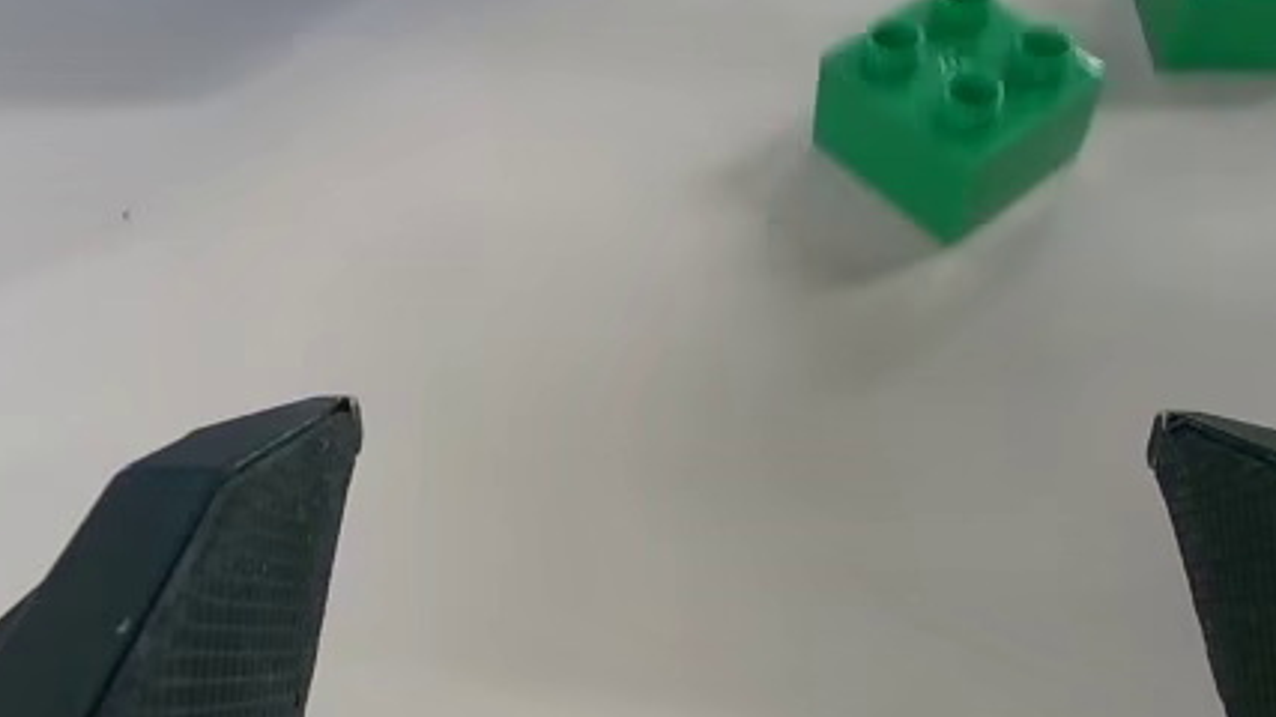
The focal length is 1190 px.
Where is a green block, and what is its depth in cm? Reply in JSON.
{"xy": [957, 100], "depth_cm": 18.1}
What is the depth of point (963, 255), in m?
0.189
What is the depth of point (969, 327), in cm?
18.1
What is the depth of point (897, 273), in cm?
18.8
